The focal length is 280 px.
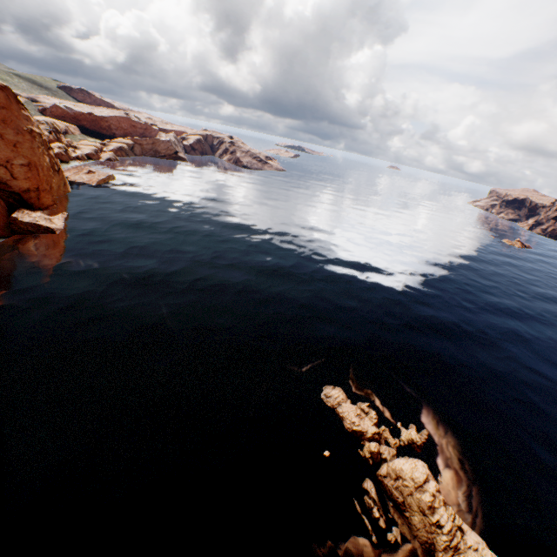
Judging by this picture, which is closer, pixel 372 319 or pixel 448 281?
pixel 372 319

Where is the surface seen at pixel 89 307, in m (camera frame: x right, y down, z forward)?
(-20.95, 3.23, 30.83)

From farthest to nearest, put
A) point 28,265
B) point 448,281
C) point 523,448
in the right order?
1. point 448,281
2. point 28,265
3. point 523,448

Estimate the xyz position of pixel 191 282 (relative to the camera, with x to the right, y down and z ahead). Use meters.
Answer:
(-12.13, 0.55, 39.00)

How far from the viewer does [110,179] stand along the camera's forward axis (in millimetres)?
72438

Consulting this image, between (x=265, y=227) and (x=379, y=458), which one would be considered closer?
(x=379, y=458)

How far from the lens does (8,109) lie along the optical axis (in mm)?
44000

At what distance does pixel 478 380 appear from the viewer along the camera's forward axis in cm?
3256

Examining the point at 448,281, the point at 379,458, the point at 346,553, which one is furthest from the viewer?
the point at 448,281

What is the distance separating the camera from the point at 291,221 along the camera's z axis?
72312 millimetres

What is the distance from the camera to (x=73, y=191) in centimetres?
6097

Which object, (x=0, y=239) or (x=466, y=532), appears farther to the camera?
(x=0, y=239)

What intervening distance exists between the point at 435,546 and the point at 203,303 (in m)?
29.7

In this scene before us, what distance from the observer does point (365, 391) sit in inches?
1102

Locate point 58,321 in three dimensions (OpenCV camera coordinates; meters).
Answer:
(-22.30, 4.37, 28.27)

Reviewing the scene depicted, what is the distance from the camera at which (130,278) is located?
121 ft

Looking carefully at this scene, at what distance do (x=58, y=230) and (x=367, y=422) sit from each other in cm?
5128

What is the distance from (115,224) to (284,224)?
36.2 m

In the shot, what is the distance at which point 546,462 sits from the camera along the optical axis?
2484 cm

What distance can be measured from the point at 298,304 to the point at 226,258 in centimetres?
1571

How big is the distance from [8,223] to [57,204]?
44.9 ft

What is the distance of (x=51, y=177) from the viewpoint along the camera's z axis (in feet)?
167

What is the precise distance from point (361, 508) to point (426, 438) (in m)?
9.17
